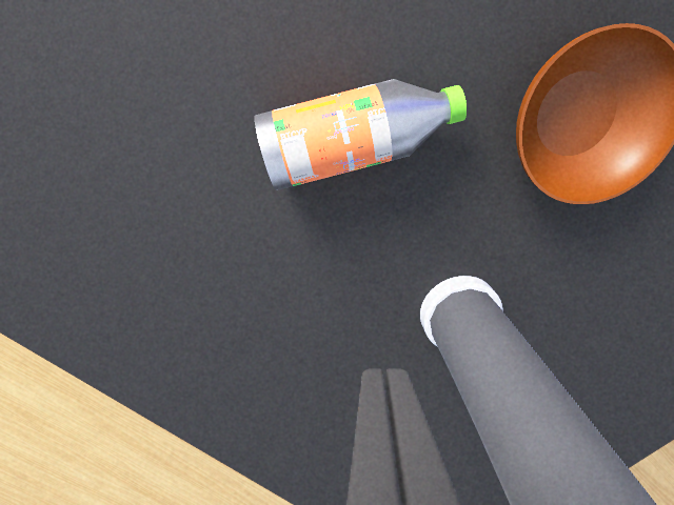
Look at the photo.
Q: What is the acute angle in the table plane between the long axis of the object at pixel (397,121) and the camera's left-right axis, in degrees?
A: 13°
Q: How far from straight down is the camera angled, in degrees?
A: 25°
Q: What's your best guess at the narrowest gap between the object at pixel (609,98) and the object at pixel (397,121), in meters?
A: 0.048 m
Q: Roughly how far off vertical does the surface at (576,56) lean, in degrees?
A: 51°
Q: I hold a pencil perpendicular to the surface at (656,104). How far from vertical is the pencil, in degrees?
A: 49°
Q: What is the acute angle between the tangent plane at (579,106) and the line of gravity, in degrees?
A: 90°
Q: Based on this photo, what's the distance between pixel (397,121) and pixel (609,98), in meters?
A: 0.227 m
